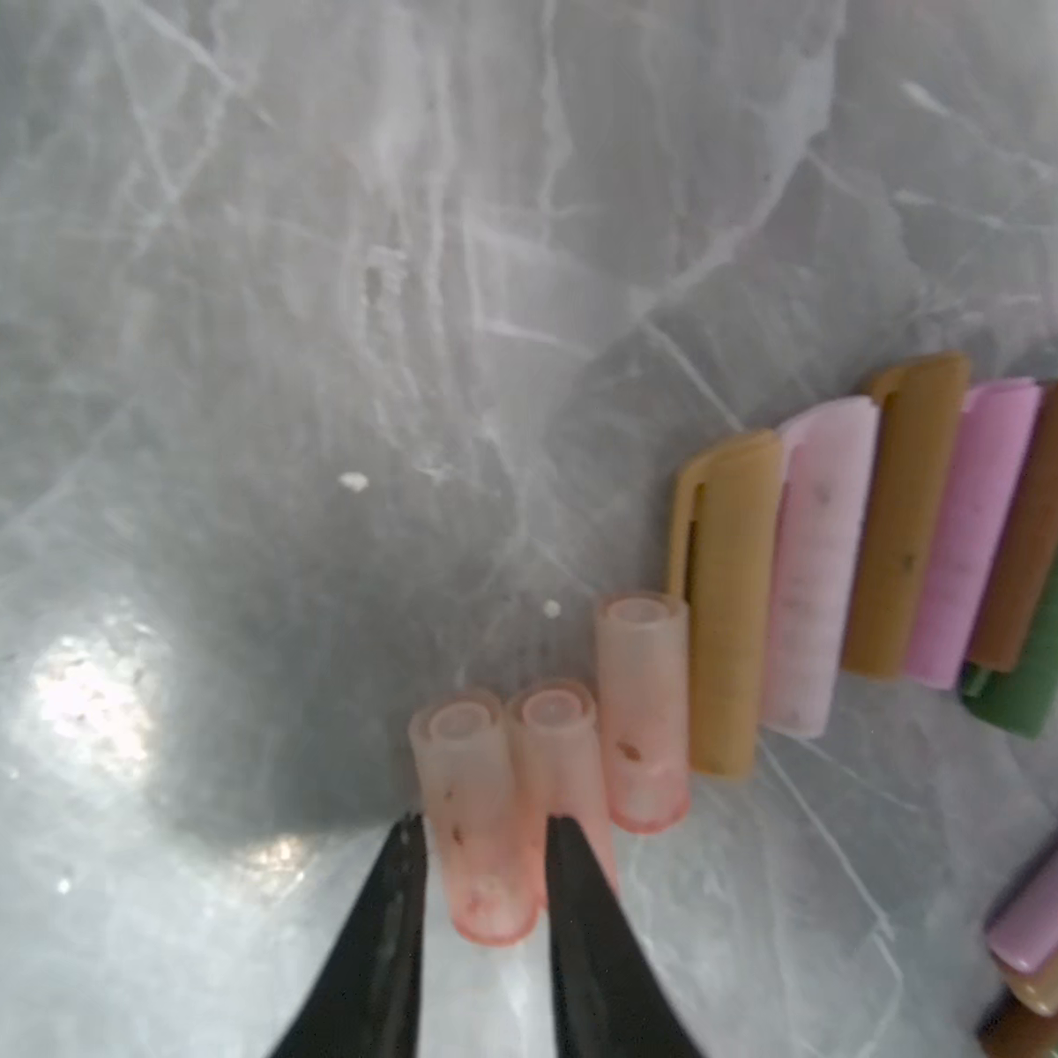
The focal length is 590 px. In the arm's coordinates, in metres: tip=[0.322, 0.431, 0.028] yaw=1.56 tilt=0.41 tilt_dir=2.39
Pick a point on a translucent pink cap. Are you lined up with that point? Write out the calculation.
Translucent pink cap: pixel (458, 733)
Spot straight below the gripper: (475, 848)
Error right in the image ≈ -0.002 m
Error up in the image ≈ 0.018 m
Image right, in the arm's axes = (cos(yaw), sin(yaw)) = (cos(1.56), sin(1.56)) = (0.011, 1.000)
Image up, in the arm's axes = (-sin(yaw), cos(yaw)) = (-1.000, 0.011)
Move = error right * image right + error up * image up = -0.002 * (0.011, 1.000) + 0.018 * (-1.000, 0.011) = (-0.018, -0.002) m
Goal = tip + move = (0.322, 0.431) + (-0.018, -0.002) = (0.304, 0.429) m
Length of the move = sqrt((-0.018)^2 + (-0.002)^2) = 0.018 m
Lined up (within 0.02 m)? 0.018 < 0.02, so yes
